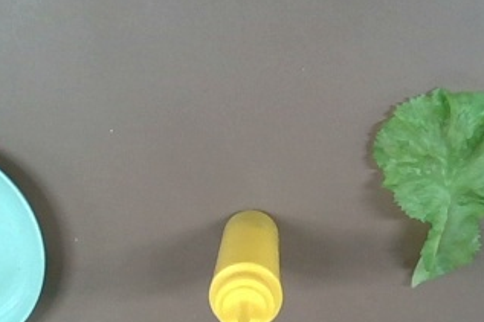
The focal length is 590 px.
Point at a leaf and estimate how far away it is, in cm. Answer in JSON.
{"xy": [449, 157], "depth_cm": 48.0}
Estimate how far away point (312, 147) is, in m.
0.49
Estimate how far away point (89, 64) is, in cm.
47.4
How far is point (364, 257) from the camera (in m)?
0.52
